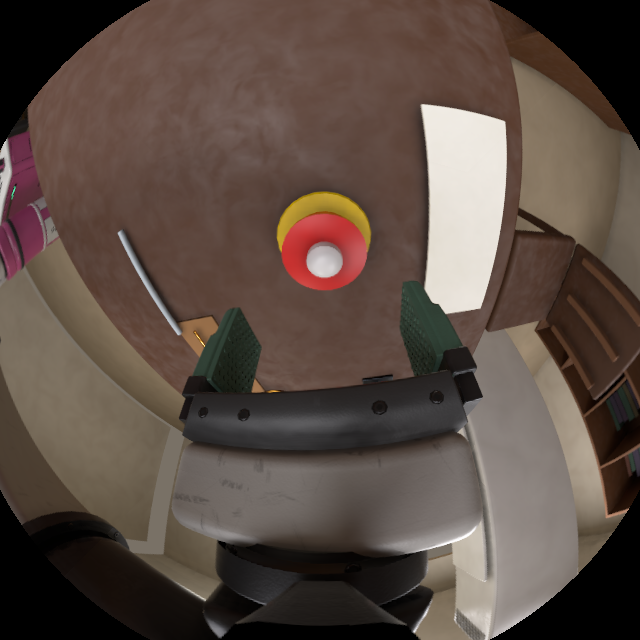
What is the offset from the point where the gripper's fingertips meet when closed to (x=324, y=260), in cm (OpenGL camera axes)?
(0.2, 5.1, -5.6)

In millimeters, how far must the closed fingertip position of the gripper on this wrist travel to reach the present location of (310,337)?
249

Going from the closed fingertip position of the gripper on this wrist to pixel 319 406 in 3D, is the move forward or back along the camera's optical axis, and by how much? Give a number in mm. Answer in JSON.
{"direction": "back", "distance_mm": 69}

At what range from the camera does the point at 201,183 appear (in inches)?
7.89

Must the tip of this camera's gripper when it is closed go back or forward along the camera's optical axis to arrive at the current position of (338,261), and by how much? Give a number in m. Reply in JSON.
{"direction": "forward", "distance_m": 0.061}

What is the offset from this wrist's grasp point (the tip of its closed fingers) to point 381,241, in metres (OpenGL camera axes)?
(0.076, 0.098, -0.126)

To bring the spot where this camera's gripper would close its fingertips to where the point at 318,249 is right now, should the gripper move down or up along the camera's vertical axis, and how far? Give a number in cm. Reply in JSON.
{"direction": "up", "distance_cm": 6.2}

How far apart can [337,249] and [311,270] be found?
0.031 metres

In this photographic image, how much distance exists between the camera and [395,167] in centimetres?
19.2

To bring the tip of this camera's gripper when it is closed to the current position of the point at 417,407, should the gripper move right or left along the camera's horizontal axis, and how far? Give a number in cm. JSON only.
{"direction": "right", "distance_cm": 2.6}

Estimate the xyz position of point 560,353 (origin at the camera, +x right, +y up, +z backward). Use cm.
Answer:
(223.2, -31.1, -111.3)

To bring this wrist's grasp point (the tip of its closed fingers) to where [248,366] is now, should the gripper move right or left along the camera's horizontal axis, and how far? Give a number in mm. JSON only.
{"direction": "left", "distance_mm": 45}

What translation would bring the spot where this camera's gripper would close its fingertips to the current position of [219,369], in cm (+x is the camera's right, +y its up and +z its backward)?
(-5.0, -2.5, 3.6)

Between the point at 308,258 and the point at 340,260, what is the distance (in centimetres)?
2.9

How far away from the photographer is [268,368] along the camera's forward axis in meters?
0.445

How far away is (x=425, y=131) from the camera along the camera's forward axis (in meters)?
0.148

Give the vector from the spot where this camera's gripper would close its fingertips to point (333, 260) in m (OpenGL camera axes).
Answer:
(0.010, 0.052, -0.058)

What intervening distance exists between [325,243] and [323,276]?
31 mm

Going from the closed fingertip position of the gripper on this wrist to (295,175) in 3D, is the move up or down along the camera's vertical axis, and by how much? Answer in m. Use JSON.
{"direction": "up", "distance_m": 0.158}

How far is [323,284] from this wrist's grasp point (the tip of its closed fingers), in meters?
0.108
